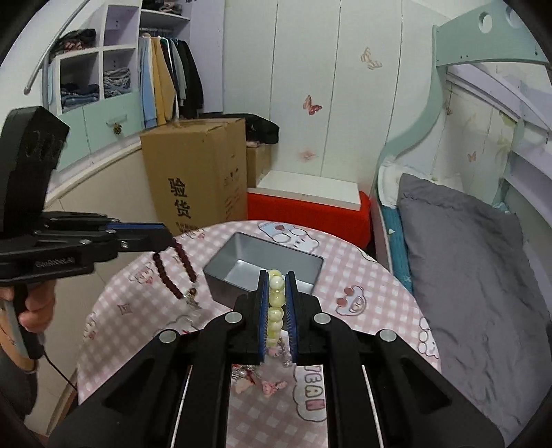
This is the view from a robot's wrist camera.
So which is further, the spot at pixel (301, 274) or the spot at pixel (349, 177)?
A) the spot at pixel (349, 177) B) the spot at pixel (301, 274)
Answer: A) the spot at pixel (349, 177)
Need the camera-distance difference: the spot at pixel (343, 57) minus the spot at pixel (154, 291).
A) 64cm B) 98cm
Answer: A) 64cm
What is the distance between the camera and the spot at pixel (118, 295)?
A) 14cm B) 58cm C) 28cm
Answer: C) 28cm
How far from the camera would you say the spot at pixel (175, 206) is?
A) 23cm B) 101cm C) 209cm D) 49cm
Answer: B) 101cm
